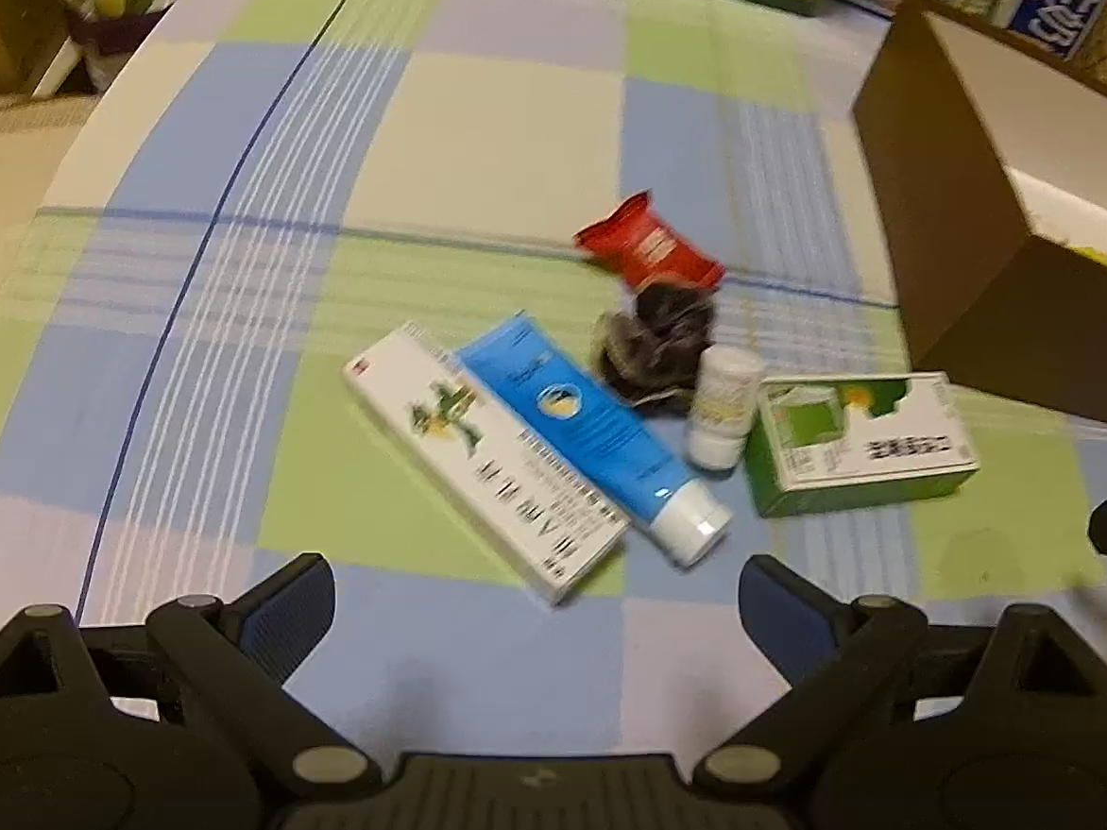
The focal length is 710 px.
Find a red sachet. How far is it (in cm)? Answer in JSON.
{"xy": [651, 247], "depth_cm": 34.1}
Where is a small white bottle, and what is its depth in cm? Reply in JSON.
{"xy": [724, 409], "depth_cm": 28.2}
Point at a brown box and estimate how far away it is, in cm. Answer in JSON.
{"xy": [1057, 322], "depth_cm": 28.9}
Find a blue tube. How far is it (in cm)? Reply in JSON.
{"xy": [594, 431], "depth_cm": 29.6}
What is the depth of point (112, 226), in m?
0.33
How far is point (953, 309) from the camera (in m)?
0.31
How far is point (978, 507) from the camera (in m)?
0.31
